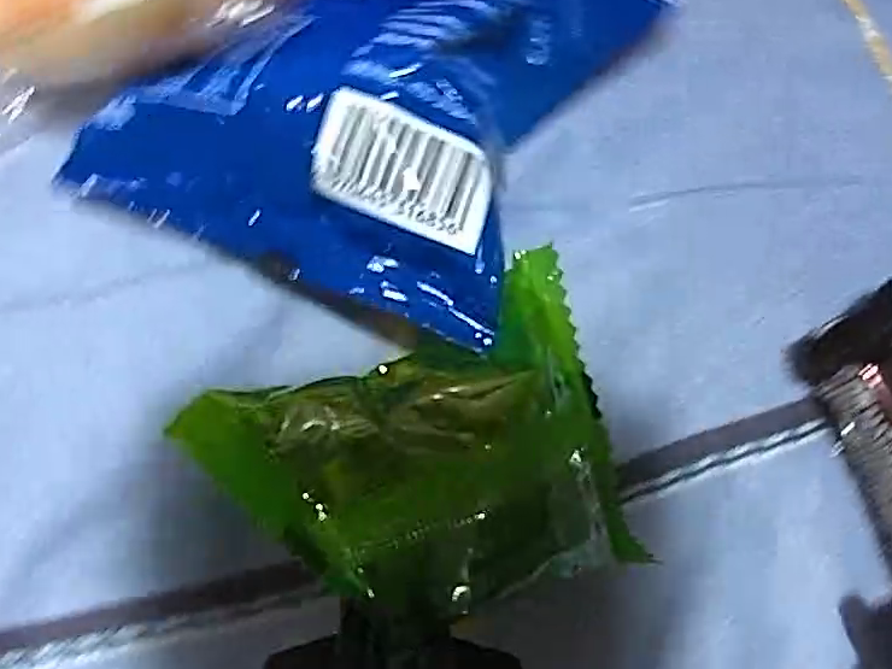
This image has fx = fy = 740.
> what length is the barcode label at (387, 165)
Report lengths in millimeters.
31 mm
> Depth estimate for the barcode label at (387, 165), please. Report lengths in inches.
4.6 in
